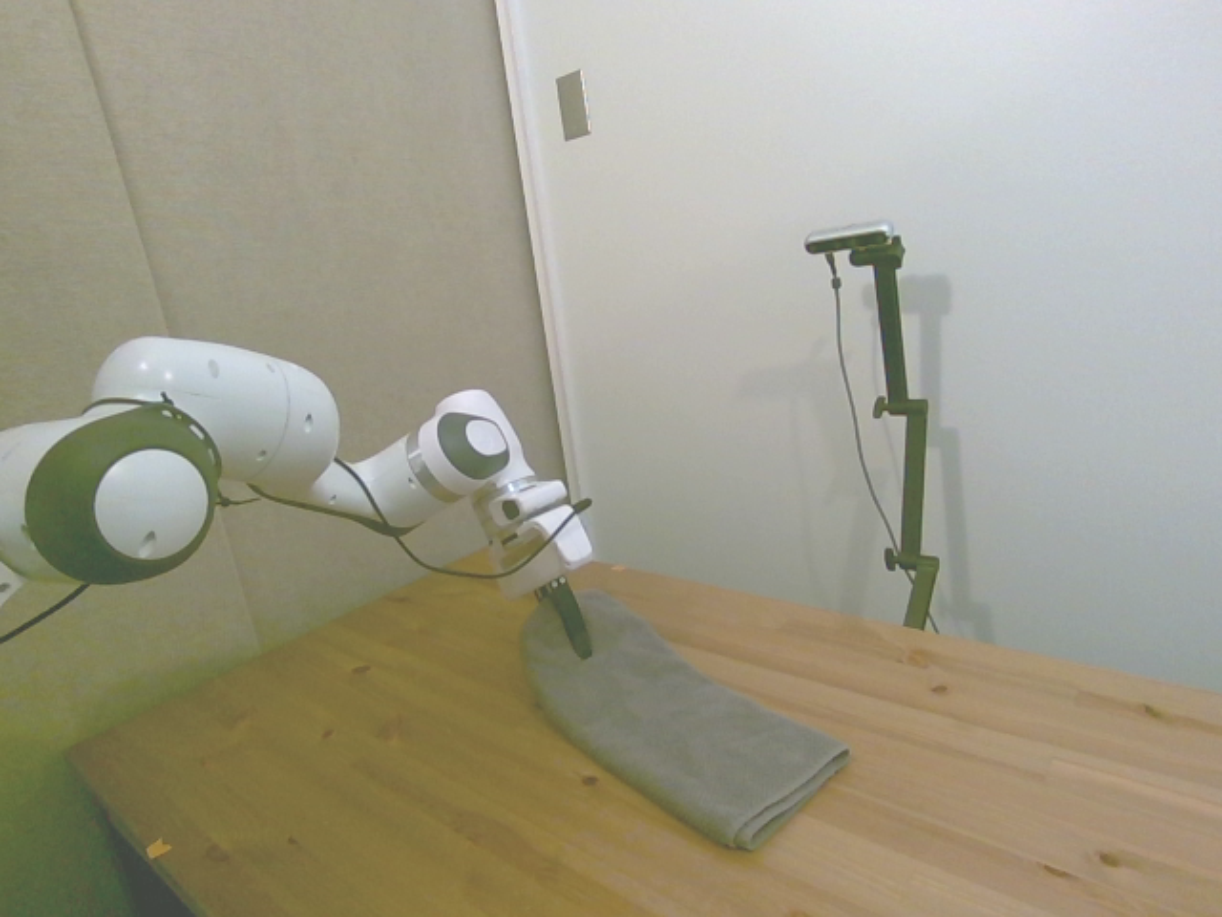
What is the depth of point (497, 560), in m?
0.973
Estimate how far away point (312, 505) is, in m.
0.764
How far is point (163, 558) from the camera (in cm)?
47.2
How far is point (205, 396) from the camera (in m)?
0.553
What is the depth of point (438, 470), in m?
0.810
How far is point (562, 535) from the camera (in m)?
0.835
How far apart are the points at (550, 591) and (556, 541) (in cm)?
9.7
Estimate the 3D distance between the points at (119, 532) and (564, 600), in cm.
52.3
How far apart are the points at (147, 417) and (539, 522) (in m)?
0.428
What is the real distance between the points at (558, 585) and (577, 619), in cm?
4.9
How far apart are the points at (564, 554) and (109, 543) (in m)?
0.462
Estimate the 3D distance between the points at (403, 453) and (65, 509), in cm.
40.8
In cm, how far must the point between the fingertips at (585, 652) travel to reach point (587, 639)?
1.8
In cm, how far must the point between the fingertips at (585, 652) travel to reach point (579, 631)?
2.9
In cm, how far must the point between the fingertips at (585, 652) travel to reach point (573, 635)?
3.0
